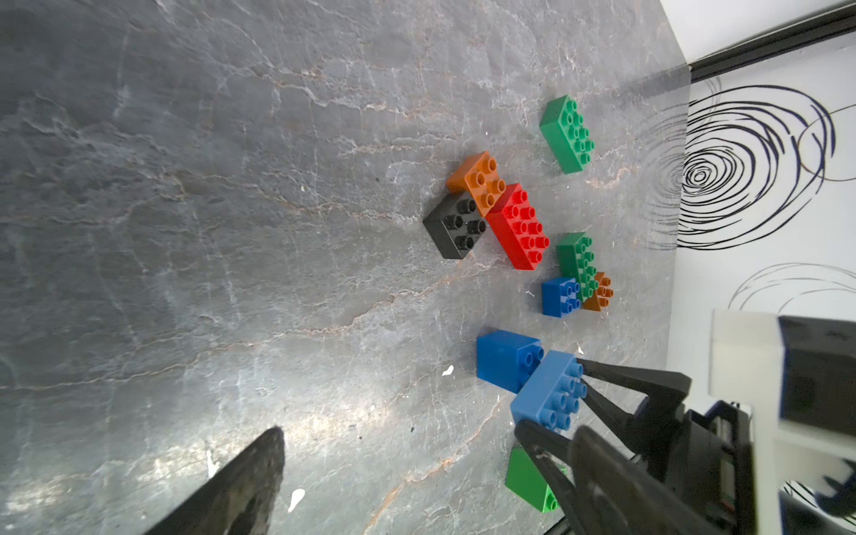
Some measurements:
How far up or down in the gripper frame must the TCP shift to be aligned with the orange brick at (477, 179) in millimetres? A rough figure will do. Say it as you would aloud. forty-seven millimetres up
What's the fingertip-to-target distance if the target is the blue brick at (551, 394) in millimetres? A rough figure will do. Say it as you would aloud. one hundred thirty millimetres
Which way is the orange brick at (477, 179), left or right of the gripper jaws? right
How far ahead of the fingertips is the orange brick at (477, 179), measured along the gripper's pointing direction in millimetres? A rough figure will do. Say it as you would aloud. one hundred forty-eight millimetres
